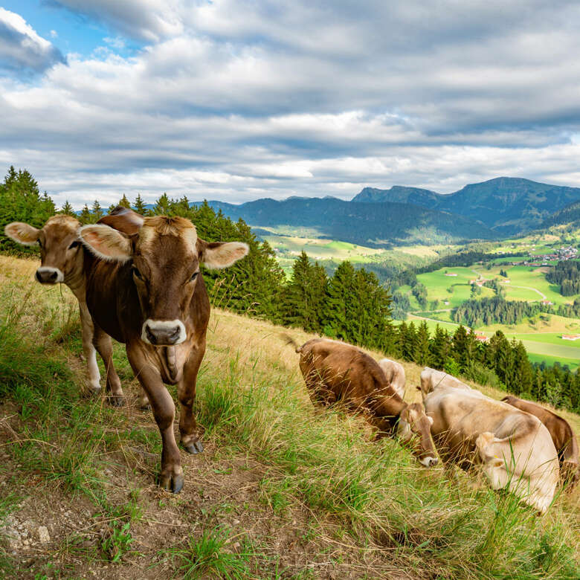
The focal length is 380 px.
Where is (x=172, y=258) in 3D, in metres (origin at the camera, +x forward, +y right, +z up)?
(3.24, -0.99, 0.27)

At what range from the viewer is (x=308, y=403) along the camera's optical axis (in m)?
5.91

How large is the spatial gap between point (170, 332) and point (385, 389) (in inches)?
189

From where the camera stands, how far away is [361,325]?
1786 inches

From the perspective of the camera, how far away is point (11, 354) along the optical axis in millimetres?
4141

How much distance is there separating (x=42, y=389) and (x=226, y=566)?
2746 mm

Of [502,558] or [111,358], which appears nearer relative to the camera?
[502,558]

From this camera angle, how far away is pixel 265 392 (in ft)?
15.7

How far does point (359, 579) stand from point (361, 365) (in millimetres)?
4823

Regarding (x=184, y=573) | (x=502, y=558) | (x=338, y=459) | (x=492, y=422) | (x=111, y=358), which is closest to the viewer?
(x=184, y=573)

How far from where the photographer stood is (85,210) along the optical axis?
56531 millimetres

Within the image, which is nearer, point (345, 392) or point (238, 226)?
point (345, 392)

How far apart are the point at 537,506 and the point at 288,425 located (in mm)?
3619

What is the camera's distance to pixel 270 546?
289cm

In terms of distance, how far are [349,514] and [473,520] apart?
3.55 ft

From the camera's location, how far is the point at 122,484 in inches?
124

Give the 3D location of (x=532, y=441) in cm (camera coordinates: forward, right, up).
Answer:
(608, 385, -240)

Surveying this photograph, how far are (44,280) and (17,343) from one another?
87cm

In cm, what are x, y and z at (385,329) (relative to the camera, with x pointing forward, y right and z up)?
(4784, 1195, -488)

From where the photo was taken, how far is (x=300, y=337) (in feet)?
74.3

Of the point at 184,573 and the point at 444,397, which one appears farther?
the point at 444,397

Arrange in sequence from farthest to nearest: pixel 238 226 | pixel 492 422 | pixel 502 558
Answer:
pixel 238 226
pixel 492 422
pixel 502 558

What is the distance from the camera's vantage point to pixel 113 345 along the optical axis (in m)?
6.76
